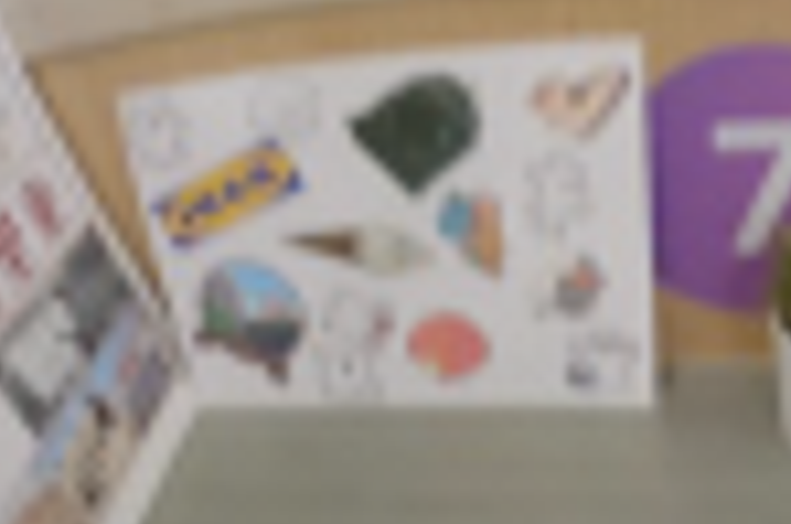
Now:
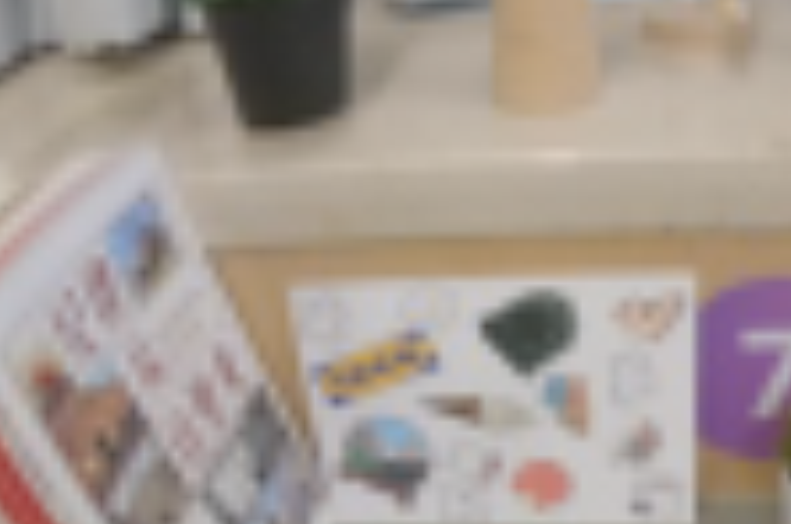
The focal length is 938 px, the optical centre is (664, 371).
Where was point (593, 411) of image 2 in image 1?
[508, 242]
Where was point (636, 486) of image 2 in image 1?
[572, 346]
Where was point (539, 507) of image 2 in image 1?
[446, 379]
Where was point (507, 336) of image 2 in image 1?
[387, 140]
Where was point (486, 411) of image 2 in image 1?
[368, 246]
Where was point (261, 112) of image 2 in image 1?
out of view
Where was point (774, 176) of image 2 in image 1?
out of view
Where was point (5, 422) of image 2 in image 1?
out of view
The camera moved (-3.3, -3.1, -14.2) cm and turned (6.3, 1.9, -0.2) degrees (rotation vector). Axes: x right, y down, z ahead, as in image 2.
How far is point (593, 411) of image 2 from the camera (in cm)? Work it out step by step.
Same point in image 1: (508, 242)
Lens distortion: small
Corrected for the turn = (508, 242) rotated by (-6.3, -1.9, 0.2) degrees = (478, 345)
Shift in x = 478 - 593 = -115 px
Pixels from centre = 478 - 664 = -186 px
Depth = (focal length * move right - pixels from centre * move ahead) / shift = (938 * (-3.3) - (-186) * (-14.2)) / (-115) = (-3095.4 - 2641.2) / (-115) = -5736.6 / (-115) = 49.9 cm
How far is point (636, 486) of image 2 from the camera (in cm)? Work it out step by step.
Same point in image 1: (572, 346)
Lens distortion: small
Corrected for the turn = (572, 346) rotated by (-6.3, -1.9, 0.2) degrees = (540, 449)
Shift in x = 540 - 636 = -96 px
Pixels from centre = 540 - 664 = -124 px
Depth = (focal length * move right - pixels from centre * move ahead) / shift = (938 * (-3.3) - (-124) * (-14.2)) / (-96) = (-3095.4 - 1760.8) / (-96) = -4856.2 / (-96) = 50.6 cm
